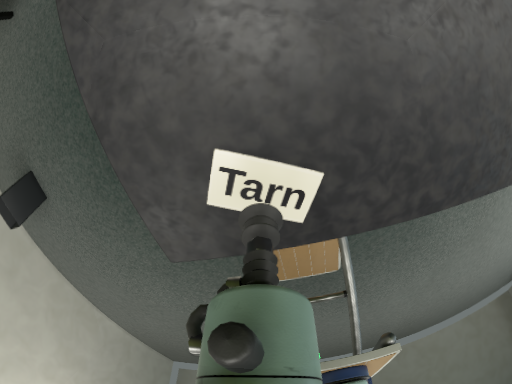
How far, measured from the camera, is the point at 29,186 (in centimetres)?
119.0

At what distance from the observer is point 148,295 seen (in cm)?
203.9

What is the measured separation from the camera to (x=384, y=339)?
1.519 feet

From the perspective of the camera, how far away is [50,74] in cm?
85.3

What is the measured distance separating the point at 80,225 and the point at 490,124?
2.45 meters

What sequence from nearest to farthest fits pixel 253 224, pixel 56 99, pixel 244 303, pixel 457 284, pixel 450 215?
pixel 244 303
pixel 253 224
pixel 56 99
pixel 450 215
pixel 457 284

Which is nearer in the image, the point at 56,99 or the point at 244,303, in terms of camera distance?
the point at 244,303

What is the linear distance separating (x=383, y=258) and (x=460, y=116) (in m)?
1.64

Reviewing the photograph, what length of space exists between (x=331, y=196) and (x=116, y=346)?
159.35 inches

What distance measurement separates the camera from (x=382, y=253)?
1596mm

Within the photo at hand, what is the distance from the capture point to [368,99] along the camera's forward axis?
32.0 cm

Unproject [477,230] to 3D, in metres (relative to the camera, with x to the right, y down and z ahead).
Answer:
(2.294, 0.399, 1.496)

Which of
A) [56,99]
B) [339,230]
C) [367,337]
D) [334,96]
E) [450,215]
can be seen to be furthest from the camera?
[367,337]

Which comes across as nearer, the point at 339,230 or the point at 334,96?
the point at 334,96

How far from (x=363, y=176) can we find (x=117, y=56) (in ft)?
1.64

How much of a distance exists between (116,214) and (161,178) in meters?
1.34

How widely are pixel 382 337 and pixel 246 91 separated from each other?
0.70 m

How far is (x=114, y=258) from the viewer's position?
1725 millimetres

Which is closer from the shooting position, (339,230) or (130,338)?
(339,230)

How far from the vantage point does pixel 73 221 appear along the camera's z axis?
150.5 centimetres

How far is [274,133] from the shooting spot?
36.1 cm

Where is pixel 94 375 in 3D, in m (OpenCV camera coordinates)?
(-2.328, 2.645, 1.852)

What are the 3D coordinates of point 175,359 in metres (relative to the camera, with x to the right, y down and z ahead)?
(-1.703, 3.543, 3.622)
